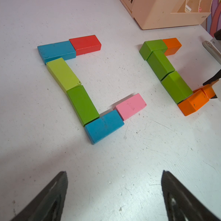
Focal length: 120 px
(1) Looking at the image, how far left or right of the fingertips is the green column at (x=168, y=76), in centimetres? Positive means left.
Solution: -12
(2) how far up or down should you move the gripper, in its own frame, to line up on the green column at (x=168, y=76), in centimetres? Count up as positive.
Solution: +2
